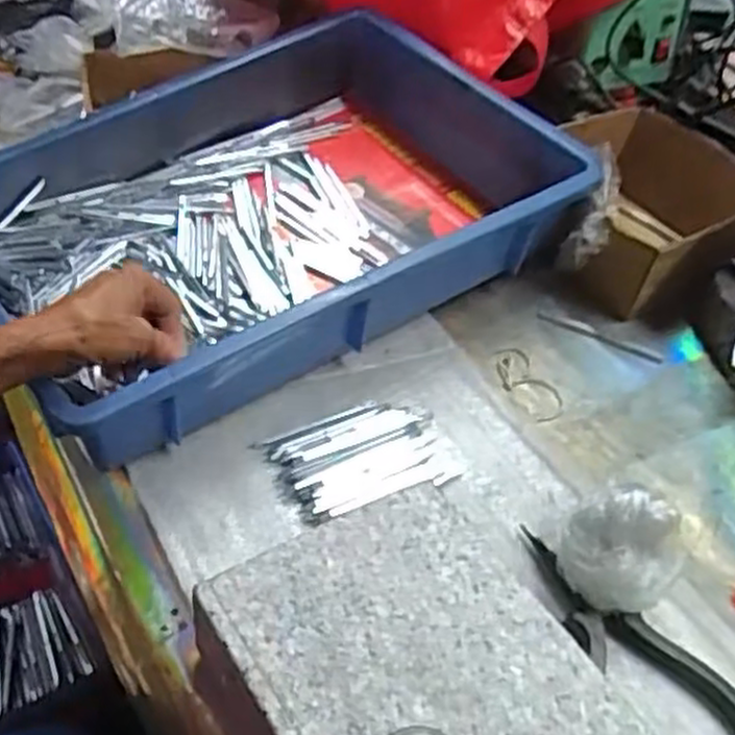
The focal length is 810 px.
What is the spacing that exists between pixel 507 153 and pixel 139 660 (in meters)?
0.485

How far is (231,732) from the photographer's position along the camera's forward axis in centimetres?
41.3

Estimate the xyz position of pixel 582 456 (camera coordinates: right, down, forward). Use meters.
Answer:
(0.136, 0.061, 0.561)

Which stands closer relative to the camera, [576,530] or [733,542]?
[576,530]

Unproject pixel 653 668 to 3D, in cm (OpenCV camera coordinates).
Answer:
(15.1, 16.4, 45.6)

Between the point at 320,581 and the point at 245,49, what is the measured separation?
519mm

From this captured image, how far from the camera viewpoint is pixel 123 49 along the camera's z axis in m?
0.777

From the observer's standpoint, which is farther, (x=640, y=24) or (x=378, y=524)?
(x=640, y=24)

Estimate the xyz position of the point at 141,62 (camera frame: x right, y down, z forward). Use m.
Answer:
(-0.215, -0.284, 0.765)

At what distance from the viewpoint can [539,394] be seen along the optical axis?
1.941ft

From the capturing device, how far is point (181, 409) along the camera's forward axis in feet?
1.633

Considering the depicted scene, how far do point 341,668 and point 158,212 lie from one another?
17.56 inches

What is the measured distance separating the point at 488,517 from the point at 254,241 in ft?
0.961

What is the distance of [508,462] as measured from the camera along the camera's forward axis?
543 mm

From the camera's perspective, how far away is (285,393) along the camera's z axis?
0.565 metres

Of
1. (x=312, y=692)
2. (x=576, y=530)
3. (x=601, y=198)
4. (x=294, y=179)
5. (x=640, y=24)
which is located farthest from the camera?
(x=640, y=24)

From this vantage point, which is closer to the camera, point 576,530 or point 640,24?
point 576,530

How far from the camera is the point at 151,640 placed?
445mm

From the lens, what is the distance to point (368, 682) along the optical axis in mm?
350

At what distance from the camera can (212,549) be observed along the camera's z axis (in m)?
0.468

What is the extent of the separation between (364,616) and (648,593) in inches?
6.85

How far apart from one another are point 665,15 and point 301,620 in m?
0.685

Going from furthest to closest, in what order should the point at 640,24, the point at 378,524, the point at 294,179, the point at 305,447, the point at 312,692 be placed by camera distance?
the point at 640,24 > the point at 294,179 > the point at 305,447 > the point at 378,524 > the point at 312,692
